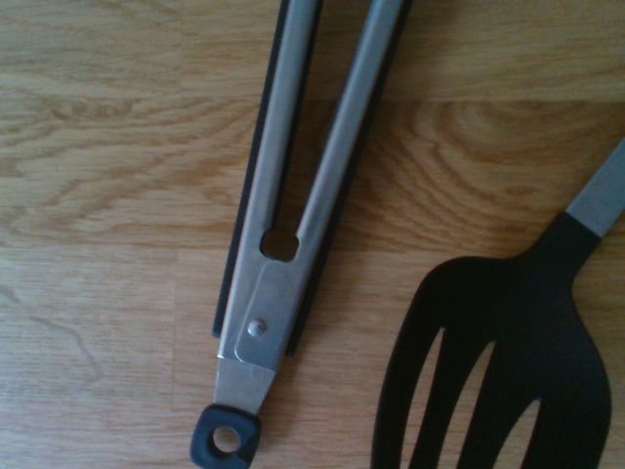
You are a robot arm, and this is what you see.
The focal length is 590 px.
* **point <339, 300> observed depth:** 20.2 centimeters
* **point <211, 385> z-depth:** 20.6 centimeters
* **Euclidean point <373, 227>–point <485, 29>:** 7.4 centimeters
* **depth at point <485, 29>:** 19.6 centimeters
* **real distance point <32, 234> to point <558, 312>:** 18.0 centimeters
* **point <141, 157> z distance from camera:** 20.3 centimeters
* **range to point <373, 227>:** 20.0 centimeters
